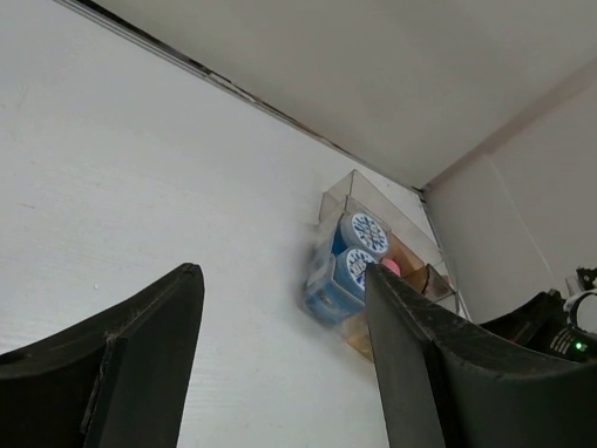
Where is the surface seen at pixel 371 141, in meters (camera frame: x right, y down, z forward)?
(0.136, -0.155, 0.860)

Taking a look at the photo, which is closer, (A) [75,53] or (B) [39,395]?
(B) [39,395]

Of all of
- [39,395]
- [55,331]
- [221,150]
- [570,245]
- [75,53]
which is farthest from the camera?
[570,245]

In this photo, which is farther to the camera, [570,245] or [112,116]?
[570,245]

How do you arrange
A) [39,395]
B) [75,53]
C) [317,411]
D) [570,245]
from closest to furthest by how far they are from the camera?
[39,395]
[317,411]
[75,53]
[570,245]

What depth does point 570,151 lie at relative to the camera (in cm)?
80.7

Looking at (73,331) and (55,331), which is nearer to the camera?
(73,331)

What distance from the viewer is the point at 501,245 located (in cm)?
86.2

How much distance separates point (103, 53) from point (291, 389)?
41.6 centimetres

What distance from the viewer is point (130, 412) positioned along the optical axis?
0.087 m

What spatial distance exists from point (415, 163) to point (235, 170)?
494 mm

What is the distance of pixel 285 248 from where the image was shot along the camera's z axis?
21.72 inches

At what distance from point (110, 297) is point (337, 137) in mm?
566

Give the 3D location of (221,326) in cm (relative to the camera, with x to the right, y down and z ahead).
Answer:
(-7.1, 9.4, 42.2)

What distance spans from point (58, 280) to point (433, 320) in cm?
32.1

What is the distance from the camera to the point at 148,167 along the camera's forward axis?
464mm

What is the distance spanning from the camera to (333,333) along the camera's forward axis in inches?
20.83

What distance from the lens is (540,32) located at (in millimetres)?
726

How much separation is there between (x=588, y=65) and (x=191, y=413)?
86.6 cm

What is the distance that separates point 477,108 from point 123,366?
0.875 metres

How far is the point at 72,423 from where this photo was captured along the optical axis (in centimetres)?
6.5

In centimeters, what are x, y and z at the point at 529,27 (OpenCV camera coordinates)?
(36.3, -30.9, 71.3)

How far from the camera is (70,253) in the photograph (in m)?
0.356
